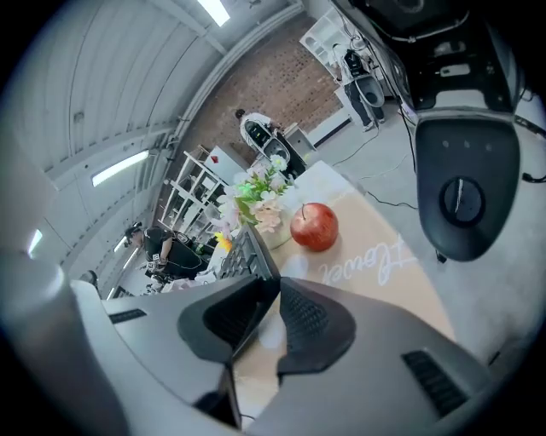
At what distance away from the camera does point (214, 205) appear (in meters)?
3.036

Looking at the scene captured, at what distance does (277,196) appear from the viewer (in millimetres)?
255

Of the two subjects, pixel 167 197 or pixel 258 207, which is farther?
pixel 167 197

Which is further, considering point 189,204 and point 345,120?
point 189,204

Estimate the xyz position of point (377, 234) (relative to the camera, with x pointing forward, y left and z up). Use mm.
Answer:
(160, -158, -30)

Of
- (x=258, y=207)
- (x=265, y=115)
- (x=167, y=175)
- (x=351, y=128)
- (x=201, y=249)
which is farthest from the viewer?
(x=167, y=175)

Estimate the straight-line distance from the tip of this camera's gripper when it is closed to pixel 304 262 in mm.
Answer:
143

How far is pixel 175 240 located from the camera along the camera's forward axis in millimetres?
1359

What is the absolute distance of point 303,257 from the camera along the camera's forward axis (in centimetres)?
23.7

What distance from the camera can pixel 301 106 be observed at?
2.145m

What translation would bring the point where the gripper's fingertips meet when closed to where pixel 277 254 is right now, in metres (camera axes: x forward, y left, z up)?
(0.189, -0.022, -0.041)

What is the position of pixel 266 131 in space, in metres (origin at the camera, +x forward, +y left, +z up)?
(1.724, 0.068, 1.231)

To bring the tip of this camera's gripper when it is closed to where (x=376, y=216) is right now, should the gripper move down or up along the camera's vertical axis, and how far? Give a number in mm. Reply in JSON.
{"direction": "up", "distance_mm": 49}

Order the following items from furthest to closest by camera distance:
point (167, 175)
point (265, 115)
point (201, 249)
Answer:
point (167, 175), point (265, 115), point (201, 249)

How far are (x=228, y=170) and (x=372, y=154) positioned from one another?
97.30 inches

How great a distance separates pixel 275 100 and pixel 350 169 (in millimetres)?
2085

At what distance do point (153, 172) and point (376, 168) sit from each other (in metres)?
4.416

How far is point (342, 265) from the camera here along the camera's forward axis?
0.573 feet

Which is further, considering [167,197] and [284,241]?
[167,197]

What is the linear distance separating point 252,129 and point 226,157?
85.7 centimetres

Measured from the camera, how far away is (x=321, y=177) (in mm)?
370

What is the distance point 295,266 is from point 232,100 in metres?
3.223

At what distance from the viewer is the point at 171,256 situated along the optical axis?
1276mm

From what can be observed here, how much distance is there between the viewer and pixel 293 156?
7.055 feet

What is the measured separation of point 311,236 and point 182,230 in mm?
4787

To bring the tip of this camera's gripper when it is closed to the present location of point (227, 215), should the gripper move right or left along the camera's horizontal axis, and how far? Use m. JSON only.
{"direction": "left", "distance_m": 0.086}

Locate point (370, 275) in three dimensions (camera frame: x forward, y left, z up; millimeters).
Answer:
(135, -130, -80)
